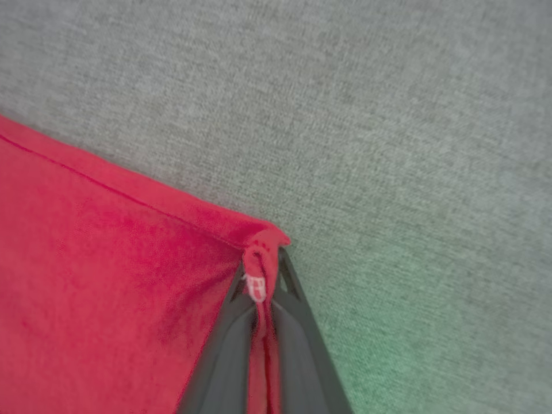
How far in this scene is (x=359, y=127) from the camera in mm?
96

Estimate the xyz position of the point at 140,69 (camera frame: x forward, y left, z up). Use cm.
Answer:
(9.2, 4.6, 4.7)

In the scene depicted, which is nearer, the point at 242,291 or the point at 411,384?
the point at 242,291

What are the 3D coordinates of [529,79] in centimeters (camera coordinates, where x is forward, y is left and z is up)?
(10.0, -8.8, 4.4)

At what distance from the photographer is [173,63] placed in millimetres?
93

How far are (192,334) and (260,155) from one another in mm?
62

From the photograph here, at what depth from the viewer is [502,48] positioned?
99 mm

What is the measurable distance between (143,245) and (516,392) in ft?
0.460

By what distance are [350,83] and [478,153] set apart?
49 millimetres

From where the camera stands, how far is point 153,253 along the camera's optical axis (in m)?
0.088

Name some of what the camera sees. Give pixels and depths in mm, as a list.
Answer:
- garment (63, 276): 87 mm

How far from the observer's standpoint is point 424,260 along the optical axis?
9.8cm

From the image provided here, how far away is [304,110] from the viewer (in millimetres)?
95

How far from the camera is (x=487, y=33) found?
99 millimetres

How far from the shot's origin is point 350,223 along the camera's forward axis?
9.6 cm

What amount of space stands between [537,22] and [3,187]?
0.194 m
